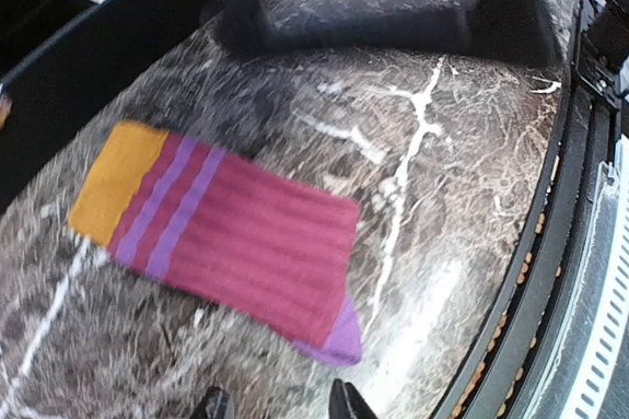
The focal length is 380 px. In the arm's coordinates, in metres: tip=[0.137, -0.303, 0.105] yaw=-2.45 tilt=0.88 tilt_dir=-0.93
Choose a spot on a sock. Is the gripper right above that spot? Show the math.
Sock: pixel (242, 237)
Going straight down, the gripper lands at: (269, 387)
Error right in the image ≈ -0.014 m
Error up in the image ≈ 0.077 m
Image right, in the arm's axes = (cos(yaw), sin(yaw)) = (cos(-2.45), sin(-2.45)) = (-0.770, -0.638)
Image up, in the arm's axes = (-sin(yaw), cos(yaw)) = (0.638, -0.770)
Move = error right × image right + error up × image up = -0.014 × (-0.770, -0.638) + 0.077 × (0.638, -0.770) = (0.060, -0.050) m
Target = tip + move = (0.137, -0.303) + (0.060, -0.050) = (0.197, -0.353) m
Length of the move = √(0.060² + (-0.050)²) = 0.078 m
Lined up (within 0.02 m)? 0.078 ≥ 0.02, so no
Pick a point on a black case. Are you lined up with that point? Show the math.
Black case: pixel (13, 30)
Going straight down, the gripper lands at: (269, 387)
Error right in the image ≈ -0.189 m
Error up in the image ≈ 0.217 m
Image right, in the arm's axes = (cos(yaw), sin(yaw)) = (cos(-2.45), sin(-2.45)) = (-0.770, -0.638)
Image up, in the arm's axes = (-sin(yaw), cos(yaw)) = (0.638, -0.770)
Move = error right × image right + error up × image up = -0.189 × (-0.770, -0.638) + 0.217 × (0.638, -0.770) = (0.284, -0.047) m
Target = tip + move = (0.137, -0.303) + (0.284, -0.047) = (0.421, -0.350) m
Length of the move = √(0.284² + (-0.047)²) = 0.288 m
Lined up (within 0.02 m)? 0.288 ≥ 0.02, so no
